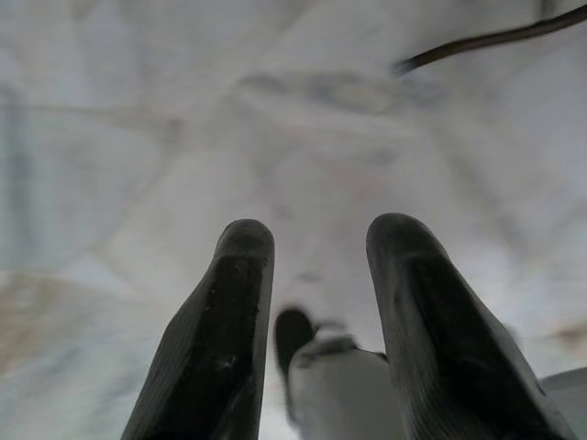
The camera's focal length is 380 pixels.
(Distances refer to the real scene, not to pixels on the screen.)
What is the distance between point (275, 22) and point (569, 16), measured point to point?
20.8 inches
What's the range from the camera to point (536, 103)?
30.3 inches
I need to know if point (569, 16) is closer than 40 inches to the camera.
Yes
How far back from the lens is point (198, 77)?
30.2 inches
